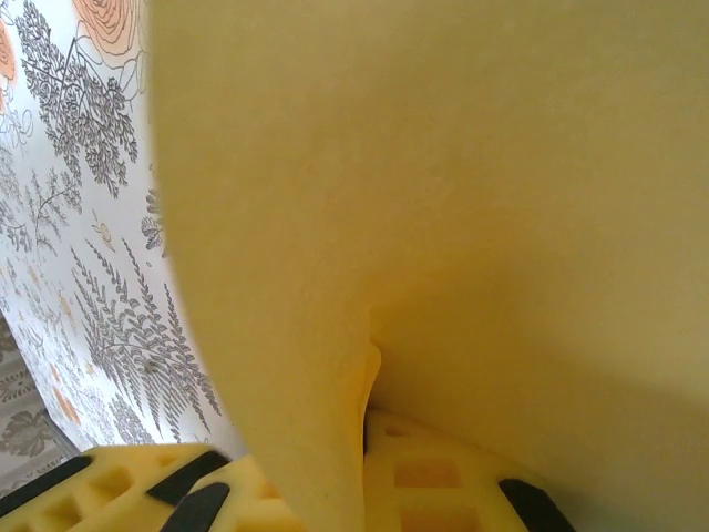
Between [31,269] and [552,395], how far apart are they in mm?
334

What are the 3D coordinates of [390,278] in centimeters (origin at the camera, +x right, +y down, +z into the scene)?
(0.6, 0.2, 8.2)

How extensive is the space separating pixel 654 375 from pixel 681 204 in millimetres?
25

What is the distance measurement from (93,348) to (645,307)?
0.270 meters

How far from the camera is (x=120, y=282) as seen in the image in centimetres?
17.4

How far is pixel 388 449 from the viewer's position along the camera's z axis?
0.072m

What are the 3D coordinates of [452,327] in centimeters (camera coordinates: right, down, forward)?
(1.7, 1.1, 7.9)

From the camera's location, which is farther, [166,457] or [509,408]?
[166,457]

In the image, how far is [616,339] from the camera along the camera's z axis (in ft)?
0.209

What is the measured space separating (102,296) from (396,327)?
0.169 metres

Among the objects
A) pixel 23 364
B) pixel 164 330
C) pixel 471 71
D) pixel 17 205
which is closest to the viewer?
pixel 471 71

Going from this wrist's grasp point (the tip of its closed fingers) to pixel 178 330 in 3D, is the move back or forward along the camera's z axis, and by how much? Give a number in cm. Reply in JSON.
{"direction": "forward", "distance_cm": 5.6}

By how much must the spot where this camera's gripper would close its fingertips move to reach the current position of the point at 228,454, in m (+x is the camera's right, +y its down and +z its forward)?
(-0.049, 0.034, 0.065)

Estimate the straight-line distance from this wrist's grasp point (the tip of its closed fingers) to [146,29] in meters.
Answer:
0.104

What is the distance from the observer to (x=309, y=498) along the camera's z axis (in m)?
0.058

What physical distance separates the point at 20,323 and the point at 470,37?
1.653 feet

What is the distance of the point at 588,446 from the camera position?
7.0cm

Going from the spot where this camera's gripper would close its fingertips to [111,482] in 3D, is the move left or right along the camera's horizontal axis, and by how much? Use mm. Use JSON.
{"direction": "left", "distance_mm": 69}

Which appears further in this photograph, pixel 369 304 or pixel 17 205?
pixel 17 205

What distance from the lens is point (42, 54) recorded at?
0.480 ft

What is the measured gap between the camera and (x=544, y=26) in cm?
5.6

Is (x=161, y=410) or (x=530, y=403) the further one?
(x=161, y=410)

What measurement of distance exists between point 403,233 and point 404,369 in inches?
1.10

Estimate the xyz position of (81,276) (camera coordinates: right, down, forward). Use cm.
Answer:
(-13.6, 0.5, 21.1)

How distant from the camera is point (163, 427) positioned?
0.205 meters

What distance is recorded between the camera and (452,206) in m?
0.072

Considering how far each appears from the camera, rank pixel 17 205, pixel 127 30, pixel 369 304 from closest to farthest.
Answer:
pixel 369 304
pixel 127 30
pixel 17 205
